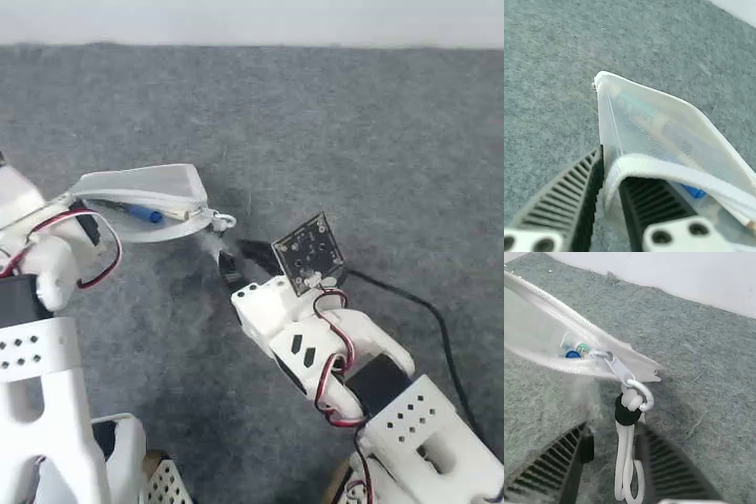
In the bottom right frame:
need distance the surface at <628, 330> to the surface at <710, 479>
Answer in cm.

21.8 centimetres

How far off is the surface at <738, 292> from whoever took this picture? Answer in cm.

38.9 centimetres

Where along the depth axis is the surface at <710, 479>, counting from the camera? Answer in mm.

233 millimetres

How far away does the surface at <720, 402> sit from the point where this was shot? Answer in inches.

11.3 inches

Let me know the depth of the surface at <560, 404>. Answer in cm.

28.5 centimetres

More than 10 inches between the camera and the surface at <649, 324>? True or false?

True

